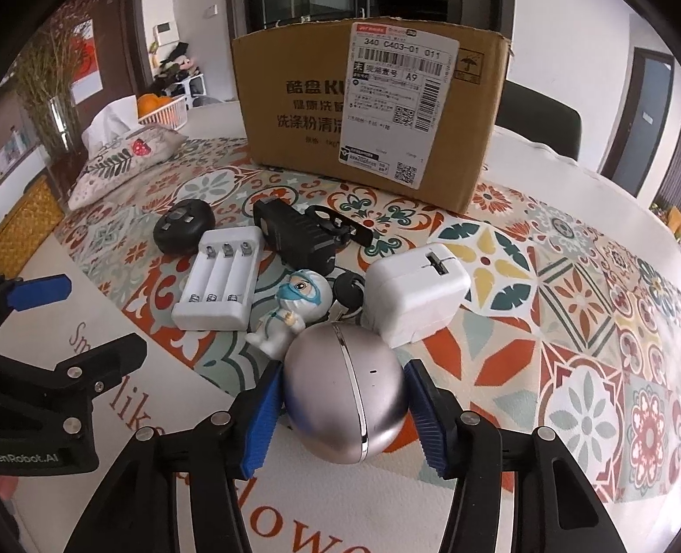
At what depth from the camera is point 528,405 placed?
10.8cm

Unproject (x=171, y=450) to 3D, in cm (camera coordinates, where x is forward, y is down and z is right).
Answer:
(5.8, 5.1, -5.2)

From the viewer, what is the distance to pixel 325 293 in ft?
0.452

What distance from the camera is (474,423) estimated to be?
0.219 ft

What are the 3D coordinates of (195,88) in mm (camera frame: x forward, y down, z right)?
(1383, -1359, -1021)

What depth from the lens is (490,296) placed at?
0.157 meters

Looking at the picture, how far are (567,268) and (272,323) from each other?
23.3cm

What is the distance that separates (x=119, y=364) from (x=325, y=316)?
4.18 inches

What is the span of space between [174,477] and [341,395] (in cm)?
6.7

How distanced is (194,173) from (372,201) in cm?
23.5

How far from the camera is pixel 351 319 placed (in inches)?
5.81

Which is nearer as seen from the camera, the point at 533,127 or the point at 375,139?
the point at 375,139

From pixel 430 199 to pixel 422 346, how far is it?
0.130m

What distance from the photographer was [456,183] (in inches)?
7.39

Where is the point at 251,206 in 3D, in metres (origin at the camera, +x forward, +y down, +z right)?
(0.229, -0.064, -0.079)

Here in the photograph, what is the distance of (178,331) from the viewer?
0.478 feet

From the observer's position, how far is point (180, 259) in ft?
0.620

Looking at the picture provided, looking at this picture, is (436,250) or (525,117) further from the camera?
(525,117)

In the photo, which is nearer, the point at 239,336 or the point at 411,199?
the point at 239,336

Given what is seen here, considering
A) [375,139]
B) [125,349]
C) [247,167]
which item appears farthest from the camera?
[247,167]

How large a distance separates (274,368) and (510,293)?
0.506 feet

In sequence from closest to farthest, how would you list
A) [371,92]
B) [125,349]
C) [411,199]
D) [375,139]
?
[125,349] < [371,92] < [375,139] < [411,199]

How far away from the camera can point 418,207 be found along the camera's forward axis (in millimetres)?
218
